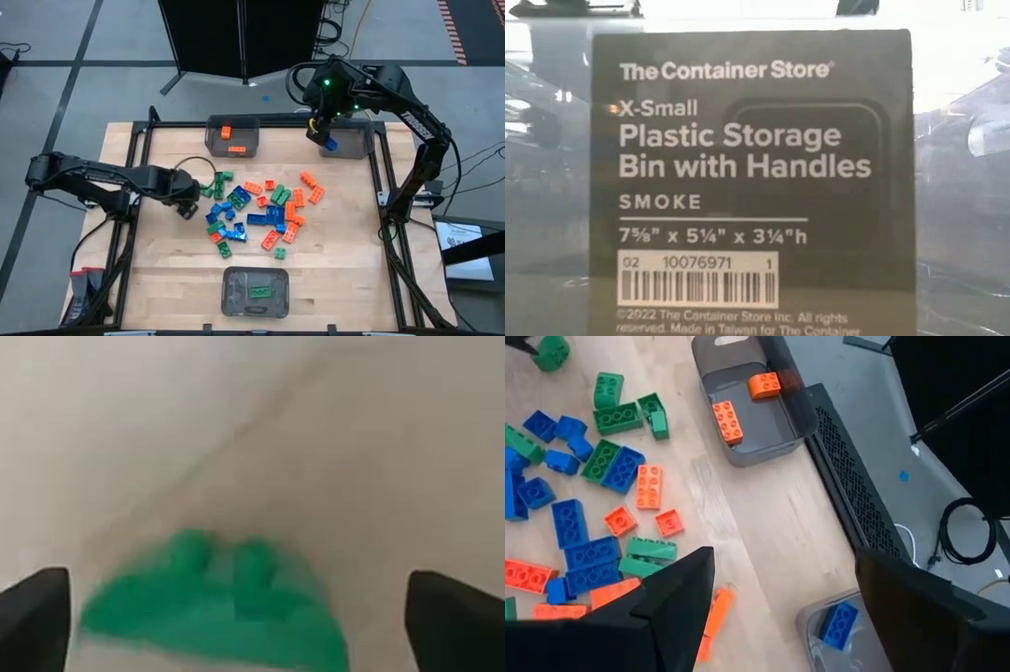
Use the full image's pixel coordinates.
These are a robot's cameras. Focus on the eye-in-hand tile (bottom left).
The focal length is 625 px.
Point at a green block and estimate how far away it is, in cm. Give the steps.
Position in the image: (222, 607)
Opposite edges: (111, 581), (331, 612)
Size in pixels = √((331 − 111)² + (612 − 581)²) = 222 px
Actual size ≈ 5.6 cm
Depth = focal length × actual size ÷ size in pixels = 625 × 5.6 ÷ 222 = 15.8 cm
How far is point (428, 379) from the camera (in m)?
0.162
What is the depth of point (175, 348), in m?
0.168
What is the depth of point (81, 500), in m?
0.177
